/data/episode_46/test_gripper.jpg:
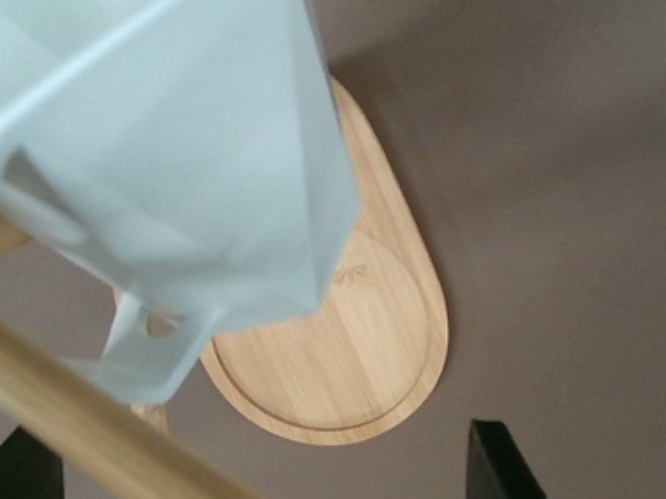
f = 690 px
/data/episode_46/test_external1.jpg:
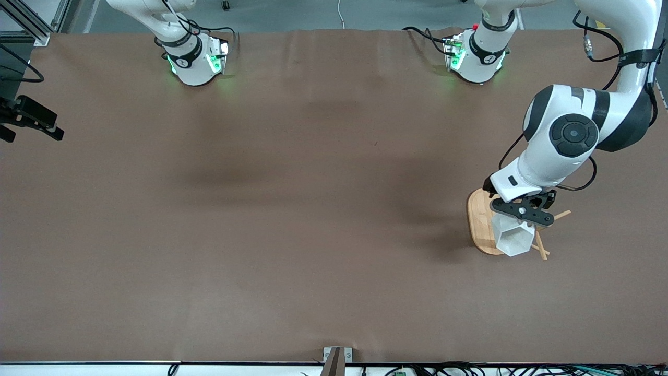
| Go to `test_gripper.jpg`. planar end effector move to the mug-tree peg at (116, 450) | 13 mm left, 38 mm up |
